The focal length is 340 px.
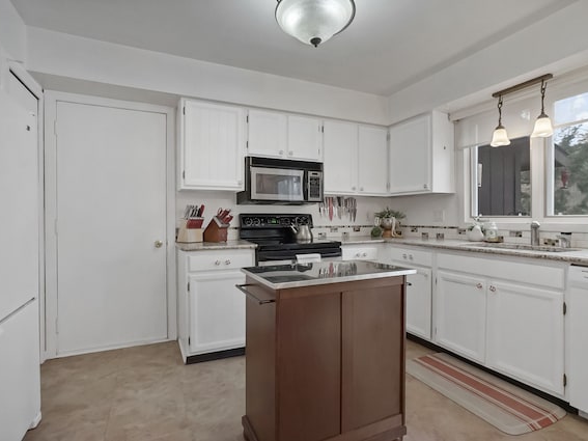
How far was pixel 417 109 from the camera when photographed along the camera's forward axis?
3475 mm

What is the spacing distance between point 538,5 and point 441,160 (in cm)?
146

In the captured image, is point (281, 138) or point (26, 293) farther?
point (281, 138)

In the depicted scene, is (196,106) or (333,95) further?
(333,95)

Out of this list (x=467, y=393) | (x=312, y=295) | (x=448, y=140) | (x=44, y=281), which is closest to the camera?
(x=312, y=295)

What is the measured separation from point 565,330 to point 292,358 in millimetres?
1678

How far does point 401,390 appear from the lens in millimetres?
1727

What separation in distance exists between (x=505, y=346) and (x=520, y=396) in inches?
12.2

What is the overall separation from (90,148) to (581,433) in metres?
3.93

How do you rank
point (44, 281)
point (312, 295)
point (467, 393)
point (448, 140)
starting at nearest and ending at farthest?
point (312, 295), point (467, 393), point (44, 281), point (448, 140)

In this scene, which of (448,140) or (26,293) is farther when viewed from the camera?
(448,140)

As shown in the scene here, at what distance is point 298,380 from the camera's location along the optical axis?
4.87ft

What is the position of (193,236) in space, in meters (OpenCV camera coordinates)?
(-0.90, 0.14, 3.10)

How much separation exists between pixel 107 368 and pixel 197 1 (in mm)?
2700

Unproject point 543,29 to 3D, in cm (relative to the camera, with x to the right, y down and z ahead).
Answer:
(170, -129, 231)

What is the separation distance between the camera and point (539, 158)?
277 centimetres

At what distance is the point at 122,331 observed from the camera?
3.13 meters

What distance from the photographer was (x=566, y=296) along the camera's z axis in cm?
198

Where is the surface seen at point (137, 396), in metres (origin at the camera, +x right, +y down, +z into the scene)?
(-1.02, 1.15, 2.26)

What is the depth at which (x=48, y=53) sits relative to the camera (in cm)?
254

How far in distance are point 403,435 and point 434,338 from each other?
1.38 metres

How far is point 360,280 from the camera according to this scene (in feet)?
5.27

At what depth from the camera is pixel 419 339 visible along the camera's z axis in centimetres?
317
